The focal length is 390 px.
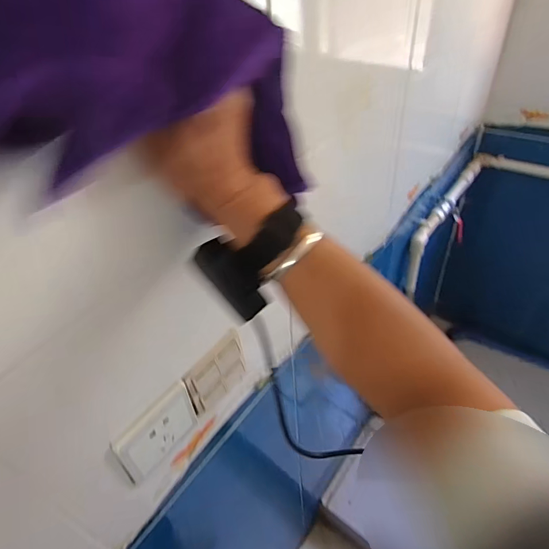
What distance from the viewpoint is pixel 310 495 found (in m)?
1.292

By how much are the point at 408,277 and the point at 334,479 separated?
0.706m

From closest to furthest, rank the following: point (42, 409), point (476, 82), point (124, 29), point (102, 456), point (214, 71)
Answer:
point (124, 29), point (214, 71), point (42, 409), point (102, 456), point (476, 82)

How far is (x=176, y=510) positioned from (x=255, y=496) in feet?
0.803

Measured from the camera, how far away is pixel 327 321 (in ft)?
0.959

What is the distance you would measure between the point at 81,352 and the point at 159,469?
197 millimetres

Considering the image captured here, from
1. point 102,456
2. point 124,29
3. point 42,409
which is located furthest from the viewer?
point 102,456

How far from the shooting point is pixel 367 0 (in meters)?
1.137

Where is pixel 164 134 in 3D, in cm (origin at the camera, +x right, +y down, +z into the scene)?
(-7.0, -8.9, 23.3)

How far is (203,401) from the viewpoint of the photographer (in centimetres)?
44.6

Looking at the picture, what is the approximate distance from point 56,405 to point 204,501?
112.1 centimetres

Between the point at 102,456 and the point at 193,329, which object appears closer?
the point at 102,456

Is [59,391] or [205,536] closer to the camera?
[59,391]

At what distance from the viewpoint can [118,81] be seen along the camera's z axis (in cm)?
16.5

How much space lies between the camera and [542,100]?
1.082m

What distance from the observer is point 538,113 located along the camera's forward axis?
1.101m

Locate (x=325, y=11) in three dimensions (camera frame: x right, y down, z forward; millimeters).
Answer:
(168, -872, 1213)

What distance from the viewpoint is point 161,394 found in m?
0.387

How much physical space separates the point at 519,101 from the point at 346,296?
1.169 m

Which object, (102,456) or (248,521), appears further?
(248,521)

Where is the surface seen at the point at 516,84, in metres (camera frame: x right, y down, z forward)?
(0.681, -0.544, 1.091)

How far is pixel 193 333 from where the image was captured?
0.407 meters

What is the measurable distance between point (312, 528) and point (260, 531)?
0.566 ft
